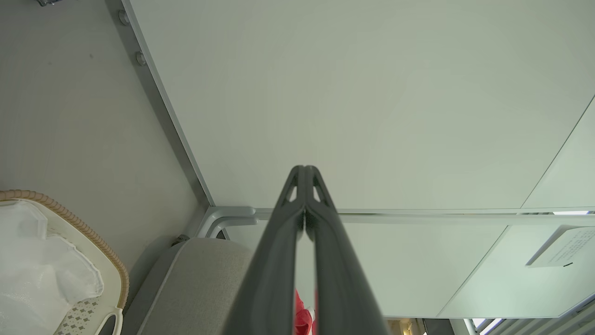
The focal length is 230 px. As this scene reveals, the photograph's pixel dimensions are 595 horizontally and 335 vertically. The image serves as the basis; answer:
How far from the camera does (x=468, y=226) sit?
0.830 m

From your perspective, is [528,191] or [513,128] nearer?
[513,128]

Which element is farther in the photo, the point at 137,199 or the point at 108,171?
the point at 137,199

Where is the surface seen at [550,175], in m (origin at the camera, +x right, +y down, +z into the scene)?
(0.798, 0.049, 0.677)

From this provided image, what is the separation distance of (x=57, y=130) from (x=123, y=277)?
1.011ft

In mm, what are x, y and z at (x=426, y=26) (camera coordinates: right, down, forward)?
(270, -283, 470)

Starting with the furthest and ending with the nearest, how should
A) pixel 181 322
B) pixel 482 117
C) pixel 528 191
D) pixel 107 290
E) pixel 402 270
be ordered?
pixel 402 270, pixel 528 191, pixel 482 117, pixel 181 322, pixel 107 290

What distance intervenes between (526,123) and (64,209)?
0.987 metres

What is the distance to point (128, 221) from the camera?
576 millimetres

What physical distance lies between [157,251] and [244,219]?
12.74 inches

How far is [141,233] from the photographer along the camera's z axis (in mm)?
616

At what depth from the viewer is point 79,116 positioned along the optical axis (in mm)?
458

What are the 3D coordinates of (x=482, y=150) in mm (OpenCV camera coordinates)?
(531, -28, 641)

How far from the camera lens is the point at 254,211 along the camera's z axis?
0.886 meters

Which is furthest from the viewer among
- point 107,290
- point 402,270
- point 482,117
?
point 402,270

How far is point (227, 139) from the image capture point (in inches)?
27.40

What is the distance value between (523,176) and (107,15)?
1.245m

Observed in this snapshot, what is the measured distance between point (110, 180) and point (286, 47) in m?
0.526

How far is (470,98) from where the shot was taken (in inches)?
21.71

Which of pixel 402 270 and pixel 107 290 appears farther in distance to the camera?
pixel 402 270

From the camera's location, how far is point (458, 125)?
1.972 feet

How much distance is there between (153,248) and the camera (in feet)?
2.161

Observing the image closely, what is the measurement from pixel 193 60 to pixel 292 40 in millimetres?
251
